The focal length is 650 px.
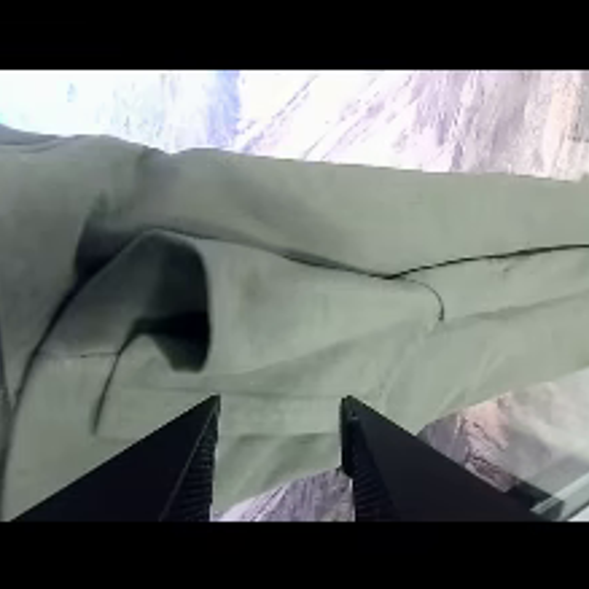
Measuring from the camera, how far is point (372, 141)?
13.81 inches

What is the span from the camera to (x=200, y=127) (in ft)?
0.915

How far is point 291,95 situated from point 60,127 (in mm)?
112

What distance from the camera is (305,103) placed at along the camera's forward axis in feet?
1.024

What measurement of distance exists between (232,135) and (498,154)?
21.4 cm

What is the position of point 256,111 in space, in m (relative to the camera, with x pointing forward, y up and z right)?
(0.295, 0.083, -0.017)

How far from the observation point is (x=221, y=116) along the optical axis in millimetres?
283

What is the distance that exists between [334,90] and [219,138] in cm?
7.1

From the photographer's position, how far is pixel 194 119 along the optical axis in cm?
27.6

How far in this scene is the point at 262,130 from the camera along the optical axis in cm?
30.0

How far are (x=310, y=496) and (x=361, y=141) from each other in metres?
0.224

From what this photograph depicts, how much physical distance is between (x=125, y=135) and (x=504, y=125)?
0.870 feet

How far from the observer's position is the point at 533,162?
461 mm

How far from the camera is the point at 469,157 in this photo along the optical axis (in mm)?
410

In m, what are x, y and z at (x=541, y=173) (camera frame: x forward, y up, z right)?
(0.475, 0.088, 0.179)

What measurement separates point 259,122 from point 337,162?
0.057 metres

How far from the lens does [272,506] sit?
39.4cm

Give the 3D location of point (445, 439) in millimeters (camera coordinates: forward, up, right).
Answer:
(506, -113, 117)
